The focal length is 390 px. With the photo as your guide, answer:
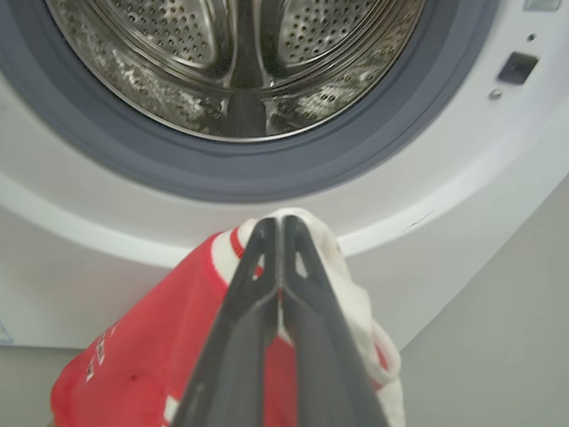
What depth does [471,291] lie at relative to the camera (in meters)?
0.76

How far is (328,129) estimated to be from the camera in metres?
0.38

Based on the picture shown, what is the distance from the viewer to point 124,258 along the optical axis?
0.38m

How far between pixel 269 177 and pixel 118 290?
21.6 centimetres

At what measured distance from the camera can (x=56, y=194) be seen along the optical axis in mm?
342

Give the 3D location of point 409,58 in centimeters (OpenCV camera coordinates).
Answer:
(10.2, -12.7, 31.2)

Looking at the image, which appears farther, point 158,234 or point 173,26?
point 173,26

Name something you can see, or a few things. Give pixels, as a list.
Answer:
- bunched garment (134, 388)

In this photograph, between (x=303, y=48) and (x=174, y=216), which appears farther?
(x=303, y=48)

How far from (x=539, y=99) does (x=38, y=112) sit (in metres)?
0.38

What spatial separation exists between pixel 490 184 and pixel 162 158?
28.7 centimetres

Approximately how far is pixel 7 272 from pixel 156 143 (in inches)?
8.15

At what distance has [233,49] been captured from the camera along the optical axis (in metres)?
0.63

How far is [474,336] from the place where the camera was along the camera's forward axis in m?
0.69

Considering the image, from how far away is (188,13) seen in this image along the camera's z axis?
0.59 meters

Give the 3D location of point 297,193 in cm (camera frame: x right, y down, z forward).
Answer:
(1.1, -1.8, 35.7)

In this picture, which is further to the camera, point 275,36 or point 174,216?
point 275,36

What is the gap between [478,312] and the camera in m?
0.73
